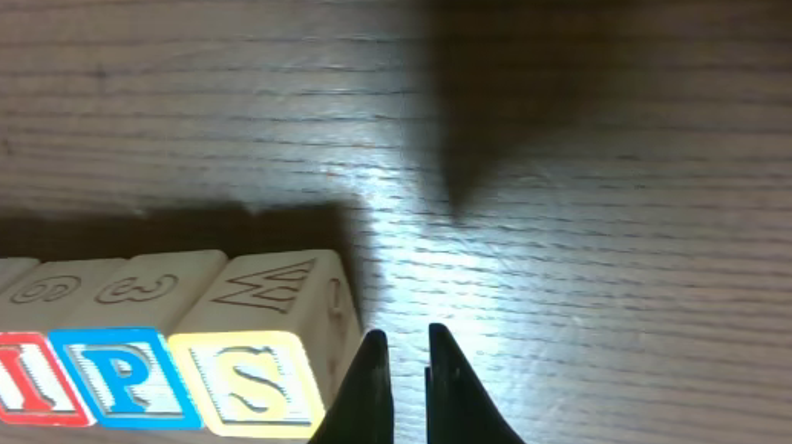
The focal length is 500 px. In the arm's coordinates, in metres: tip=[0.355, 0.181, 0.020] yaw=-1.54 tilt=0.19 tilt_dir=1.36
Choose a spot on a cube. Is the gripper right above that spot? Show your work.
Cube: pixel (265, 337)
Going straight down, the gripper lands at: (417, 286)
Error right in the picture ≈ -0.025 m
Error up in the picture ≈ 0.004 m
Picture right, in the arm's axes = (cos(yaw), sin(yaw)) = (cos(-1.54), sin(-1.54)) = (0.031, -1.000)
Picture up, in the arm's axes = (-sin(yaw), cos(yaw)) = (1.000, 0.031)
Move = error right × picture right + error up × picture up = -0.025 × (0.031, -1.000) + 0.004 × (1.000, 0.031) = (0.003, 0.025) m
New position = tip + move = (0.355, 0.181) + (0.003, 0.025) = (0.358, 0.206) m
Distance to move = √(0.003² + 0.025²) = 0.025 m
Lined up (within 0.02 m)? 0.025 ≥ 0.02, so no
